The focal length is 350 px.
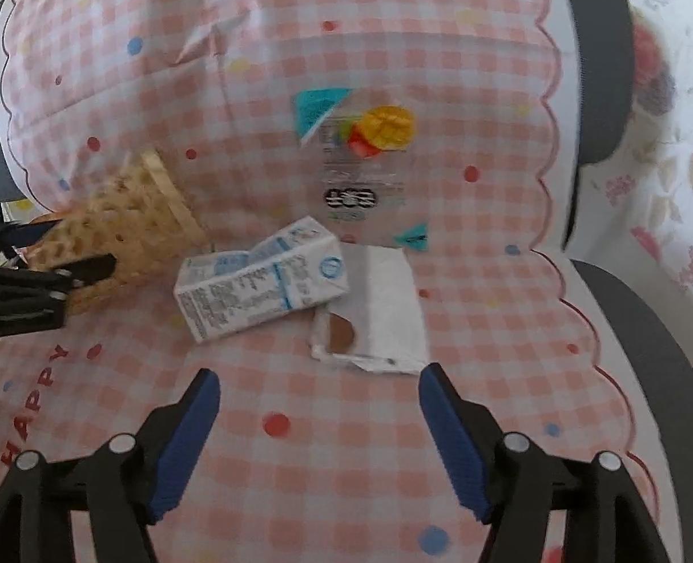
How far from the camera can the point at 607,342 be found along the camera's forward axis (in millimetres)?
217

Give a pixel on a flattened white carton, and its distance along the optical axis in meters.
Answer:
(376, 312), 0.228 meters

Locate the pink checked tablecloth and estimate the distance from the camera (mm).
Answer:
(318, 472), 157 mm

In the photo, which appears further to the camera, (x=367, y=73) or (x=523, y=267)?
(x=523, y=267)

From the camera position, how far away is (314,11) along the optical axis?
0.661 ft

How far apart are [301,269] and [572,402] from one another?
0.655 feet

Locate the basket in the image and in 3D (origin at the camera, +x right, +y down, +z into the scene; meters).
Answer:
(129, 222), at (-0.145, -0.041, 0.202)

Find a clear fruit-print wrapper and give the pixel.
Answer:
(358, 130)

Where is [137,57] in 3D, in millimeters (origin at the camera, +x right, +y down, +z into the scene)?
(-154, -173, 193)

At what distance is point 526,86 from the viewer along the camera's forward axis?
233 millimetres

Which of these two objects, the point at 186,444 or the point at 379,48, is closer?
the point at 186,444

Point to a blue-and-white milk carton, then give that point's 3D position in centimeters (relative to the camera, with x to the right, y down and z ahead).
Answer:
(262, 283), at (-5.3, 0.1, 21.8)

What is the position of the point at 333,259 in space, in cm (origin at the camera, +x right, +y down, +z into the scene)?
(-0.8, -1.4, 22.0)

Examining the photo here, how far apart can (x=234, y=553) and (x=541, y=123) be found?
36.6 cm

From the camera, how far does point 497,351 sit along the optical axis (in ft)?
0.731

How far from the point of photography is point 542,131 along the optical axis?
0.254 m

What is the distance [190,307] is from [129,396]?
71 mm

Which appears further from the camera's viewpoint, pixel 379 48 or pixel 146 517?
pixel 379 48

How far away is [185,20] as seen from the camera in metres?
0.191

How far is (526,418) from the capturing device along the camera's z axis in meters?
0.181

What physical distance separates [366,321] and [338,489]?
0.344ft

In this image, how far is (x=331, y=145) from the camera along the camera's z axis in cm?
26.1
